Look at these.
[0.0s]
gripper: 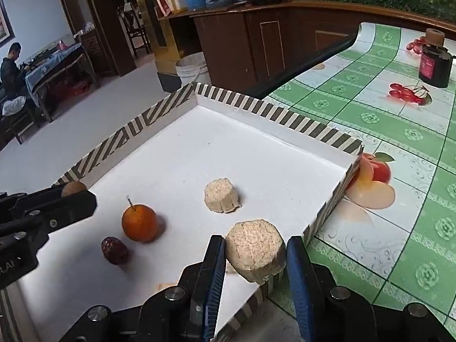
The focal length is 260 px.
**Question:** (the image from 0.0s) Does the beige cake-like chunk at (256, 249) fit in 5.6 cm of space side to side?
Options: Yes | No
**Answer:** Yes

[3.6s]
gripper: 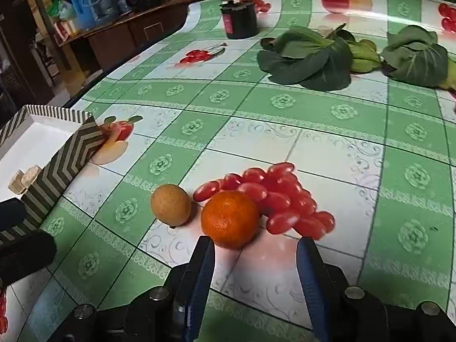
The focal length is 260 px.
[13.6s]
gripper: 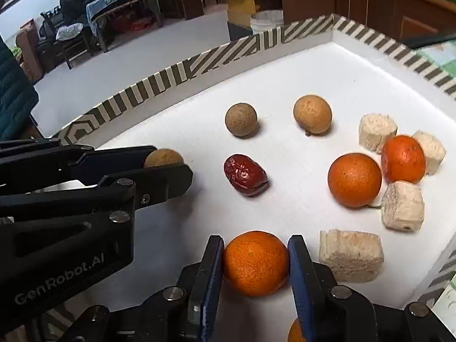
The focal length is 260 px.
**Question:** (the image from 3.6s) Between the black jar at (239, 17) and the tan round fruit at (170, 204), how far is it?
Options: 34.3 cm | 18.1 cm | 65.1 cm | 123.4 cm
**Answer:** 34.3 cm

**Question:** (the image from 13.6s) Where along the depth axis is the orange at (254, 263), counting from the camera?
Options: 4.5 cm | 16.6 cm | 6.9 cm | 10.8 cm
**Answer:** 10.8 cm

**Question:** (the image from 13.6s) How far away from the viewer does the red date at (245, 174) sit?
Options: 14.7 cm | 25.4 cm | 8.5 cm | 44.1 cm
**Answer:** 14.7 cm

